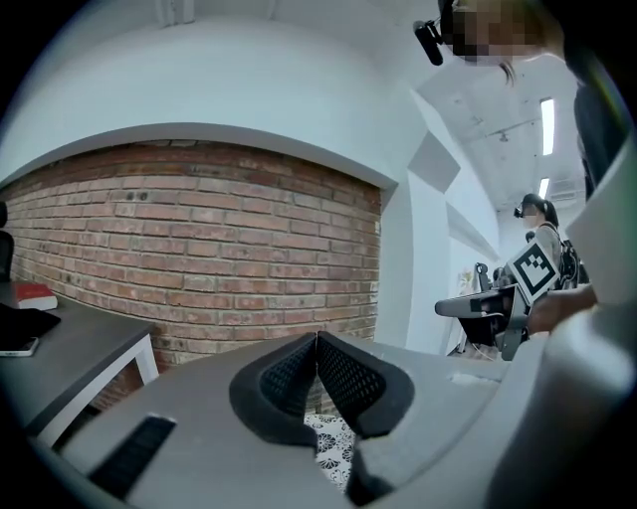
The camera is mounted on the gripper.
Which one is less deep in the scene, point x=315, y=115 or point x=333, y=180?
Point x=315, y=115
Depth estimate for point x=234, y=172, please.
49.0 cm
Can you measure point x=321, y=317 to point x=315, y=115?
82.0 cm
